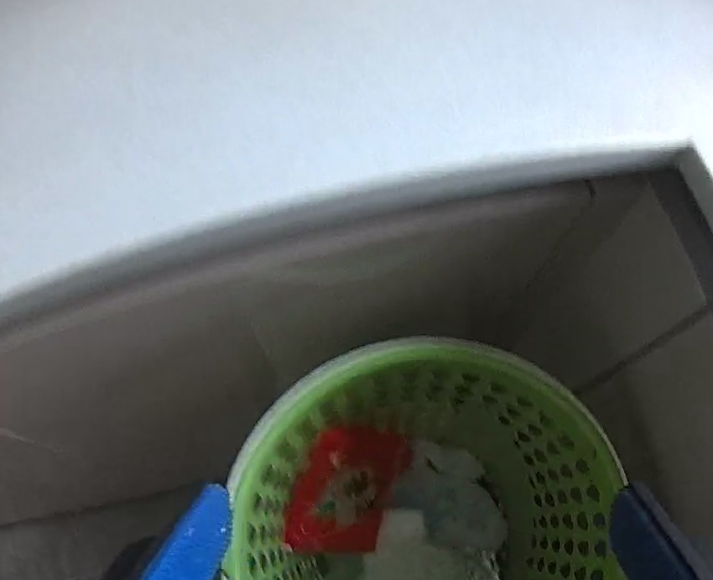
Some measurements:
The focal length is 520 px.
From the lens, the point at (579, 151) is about 0.205 metres away.
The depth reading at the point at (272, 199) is 0.195 metres.
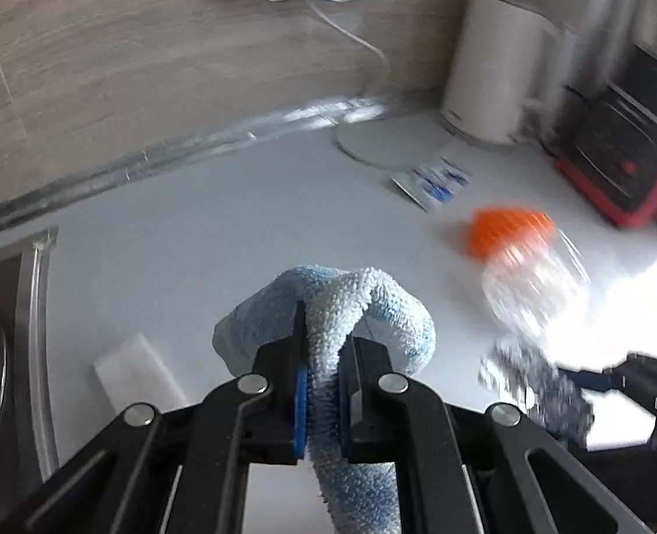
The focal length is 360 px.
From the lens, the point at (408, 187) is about 0.455 metres away.
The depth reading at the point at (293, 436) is 0.068 metres.
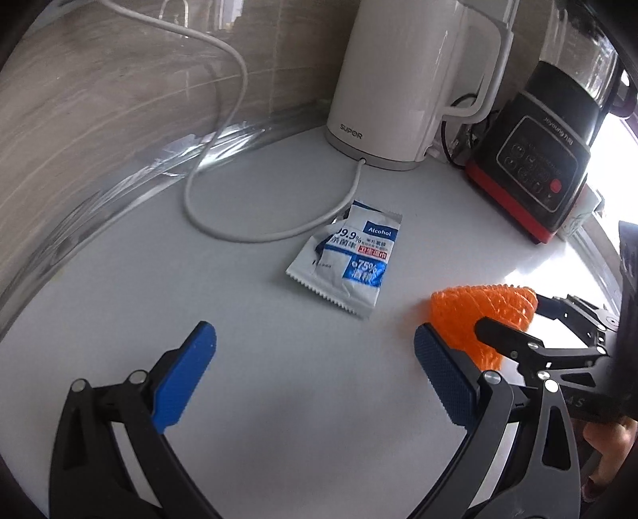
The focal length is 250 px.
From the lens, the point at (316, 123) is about 0.332 metres away.
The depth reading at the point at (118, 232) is 0.179 metres.
